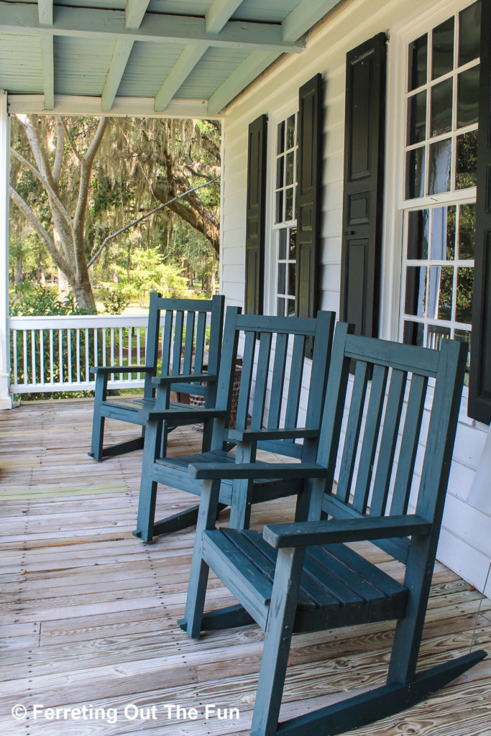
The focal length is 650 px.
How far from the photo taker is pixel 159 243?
483 inches

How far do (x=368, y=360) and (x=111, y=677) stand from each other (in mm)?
1233

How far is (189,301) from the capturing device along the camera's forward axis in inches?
155

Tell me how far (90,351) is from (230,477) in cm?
606

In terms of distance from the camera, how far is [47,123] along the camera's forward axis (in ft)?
35.2

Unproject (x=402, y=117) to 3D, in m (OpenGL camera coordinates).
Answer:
(0.75, 1.20, -3.10)

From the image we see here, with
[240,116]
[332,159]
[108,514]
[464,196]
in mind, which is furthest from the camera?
[240,116]

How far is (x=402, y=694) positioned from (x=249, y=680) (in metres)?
0.44

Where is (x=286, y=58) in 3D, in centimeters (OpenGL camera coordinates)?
(29, 217, -454)

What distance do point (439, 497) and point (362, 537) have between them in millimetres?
249

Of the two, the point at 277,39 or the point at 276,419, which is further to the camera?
the point at 277,39

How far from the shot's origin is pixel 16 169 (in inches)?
447

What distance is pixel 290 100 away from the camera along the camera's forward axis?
4566mm

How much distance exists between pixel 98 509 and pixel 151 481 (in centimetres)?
57

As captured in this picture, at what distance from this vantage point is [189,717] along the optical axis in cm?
177

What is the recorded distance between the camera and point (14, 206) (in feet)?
39.1

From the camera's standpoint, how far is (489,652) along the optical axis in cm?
211

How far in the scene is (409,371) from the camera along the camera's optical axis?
1.85m

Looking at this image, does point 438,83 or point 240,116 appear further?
point 240,116

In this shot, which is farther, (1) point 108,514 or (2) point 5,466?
(2) point 5,466

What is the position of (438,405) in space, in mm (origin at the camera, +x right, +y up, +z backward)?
(512, -98, -1726)

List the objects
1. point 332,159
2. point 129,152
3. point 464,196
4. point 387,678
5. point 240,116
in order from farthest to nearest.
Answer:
point 129,152, point 240,116, point 332,159, point 464,196, point 387,678

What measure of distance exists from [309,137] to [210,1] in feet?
3.15
